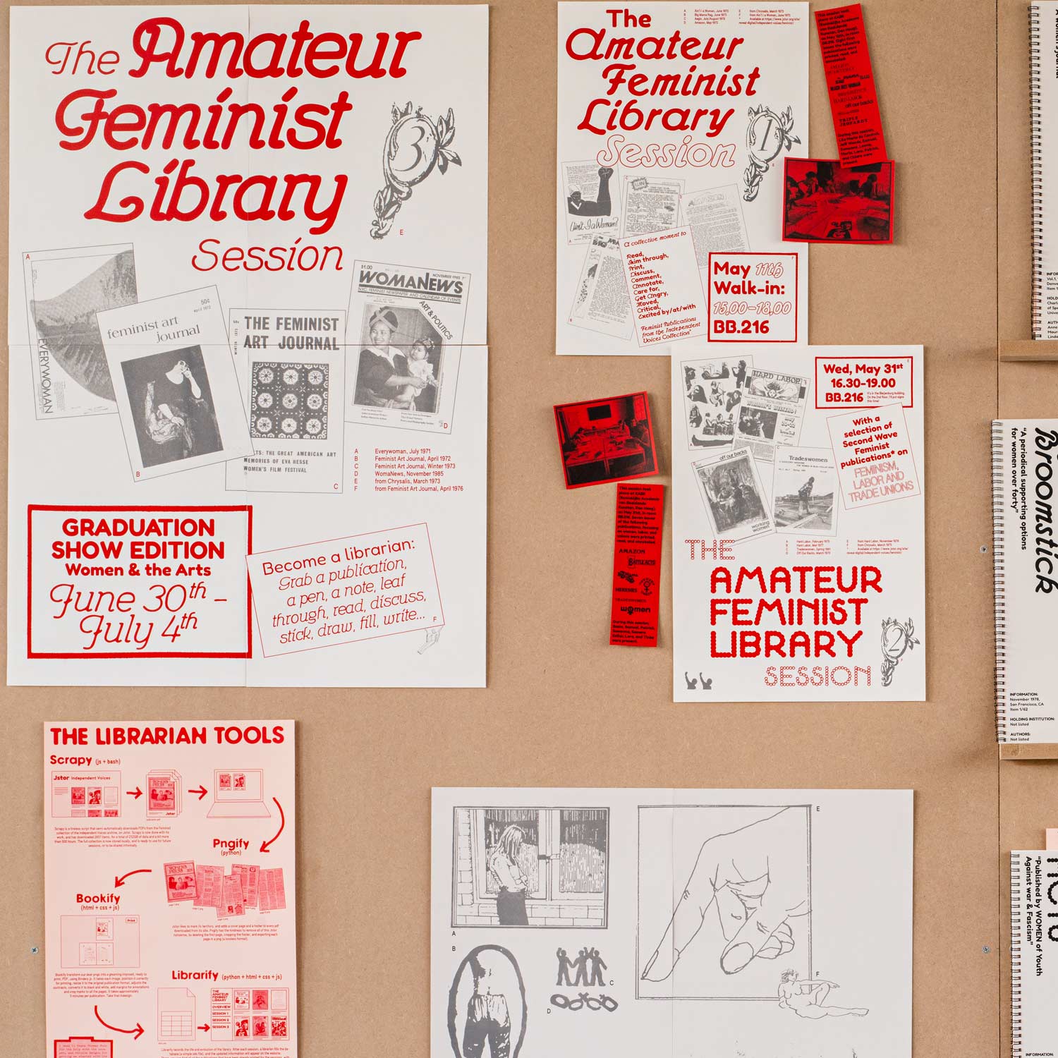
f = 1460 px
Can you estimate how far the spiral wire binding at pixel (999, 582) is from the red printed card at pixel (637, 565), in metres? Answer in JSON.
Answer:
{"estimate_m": 0.307}
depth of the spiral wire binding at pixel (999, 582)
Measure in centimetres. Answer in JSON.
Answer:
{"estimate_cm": 123.9}
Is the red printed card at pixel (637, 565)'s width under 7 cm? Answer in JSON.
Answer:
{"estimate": true}
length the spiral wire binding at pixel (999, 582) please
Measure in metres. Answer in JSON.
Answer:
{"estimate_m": 0.272}
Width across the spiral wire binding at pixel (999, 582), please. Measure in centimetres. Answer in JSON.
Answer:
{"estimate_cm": 1.1}
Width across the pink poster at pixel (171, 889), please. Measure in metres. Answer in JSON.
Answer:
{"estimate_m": 0.210}
